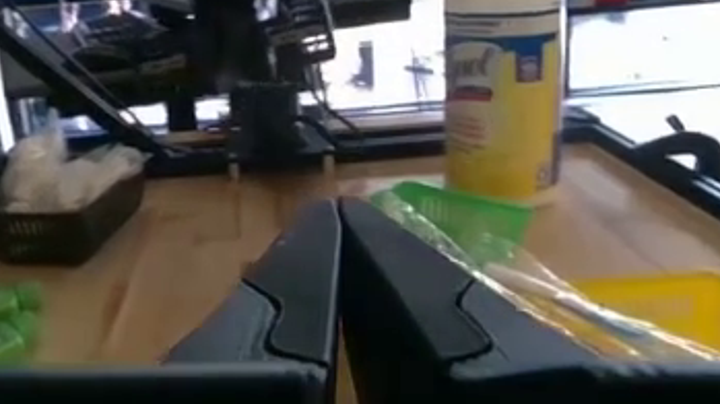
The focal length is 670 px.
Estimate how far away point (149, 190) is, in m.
0.74
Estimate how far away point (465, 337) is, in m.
0.06
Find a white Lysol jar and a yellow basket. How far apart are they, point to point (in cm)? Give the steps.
White Lysol jar: pixel (504, 9), depth ~ 56.7 cm
Yellow basket: pixel (696, 304), depth ~ 36.9 cm
Gap in the image plane ~ 19.7 cm
Depth gap = 56.7 - 36.9 = 19.8 cm
Total distance = sqrt(gap in the image plane**2 + depth gap**2) = sqrt(19.7**2 + 19.8**2) = 27.9 cm
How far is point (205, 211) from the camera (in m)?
0.67
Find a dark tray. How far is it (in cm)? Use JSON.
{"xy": [27, 238], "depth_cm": 56.9}
